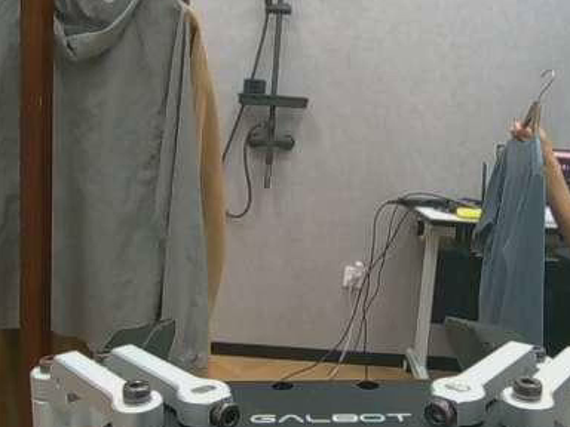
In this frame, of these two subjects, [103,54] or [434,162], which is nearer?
[103,54]

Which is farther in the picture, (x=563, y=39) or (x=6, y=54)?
(x=563, y=39)

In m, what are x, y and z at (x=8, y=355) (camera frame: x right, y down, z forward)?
(-0.521, 0.267, 1.100)

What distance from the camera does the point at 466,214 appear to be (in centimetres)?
202.1

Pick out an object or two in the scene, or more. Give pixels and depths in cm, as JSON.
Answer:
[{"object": "garment", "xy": [512, 234], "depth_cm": 144.2}]

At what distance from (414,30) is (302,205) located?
2.825 feet

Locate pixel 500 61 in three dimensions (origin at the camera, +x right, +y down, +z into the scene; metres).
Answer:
(0.892, -0.629, 2.391)

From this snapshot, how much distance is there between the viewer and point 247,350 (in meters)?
2.586

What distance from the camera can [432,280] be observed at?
2257 mm

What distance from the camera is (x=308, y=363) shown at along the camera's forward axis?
2566mm

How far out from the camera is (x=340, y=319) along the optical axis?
256.3cm

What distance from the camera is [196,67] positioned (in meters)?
0.996

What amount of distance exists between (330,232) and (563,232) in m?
1.090

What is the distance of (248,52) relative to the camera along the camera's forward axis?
2401 millimetres

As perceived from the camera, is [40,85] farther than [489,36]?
No

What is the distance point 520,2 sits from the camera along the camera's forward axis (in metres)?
2.355

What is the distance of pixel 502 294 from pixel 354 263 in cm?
108.2

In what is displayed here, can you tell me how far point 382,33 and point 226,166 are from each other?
0.848 meters
